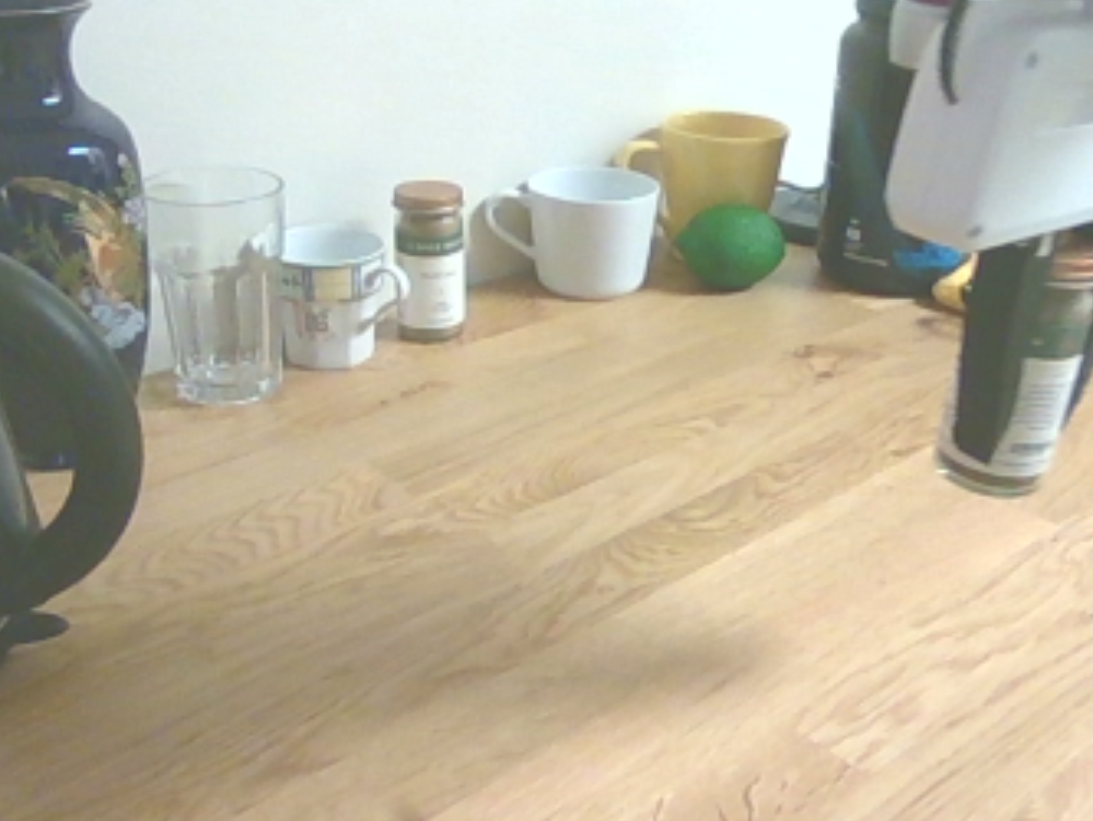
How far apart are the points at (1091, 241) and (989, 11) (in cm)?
14.5
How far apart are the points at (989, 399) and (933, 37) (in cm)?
15.6
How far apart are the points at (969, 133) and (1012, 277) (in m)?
0.086
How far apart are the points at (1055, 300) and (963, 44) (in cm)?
16.5
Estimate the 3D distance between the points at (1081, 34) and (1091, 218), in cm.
11.2
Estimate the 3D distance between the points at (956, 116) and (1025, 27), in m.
0.033
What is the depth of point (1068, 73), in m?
0.429
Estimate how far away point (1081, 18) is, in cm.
41.7
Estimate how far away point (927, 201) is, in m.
0.427
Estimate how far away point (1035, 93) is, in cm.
41.6
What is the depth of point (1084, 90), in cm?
44.0
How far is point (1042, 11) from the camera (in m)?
0.405
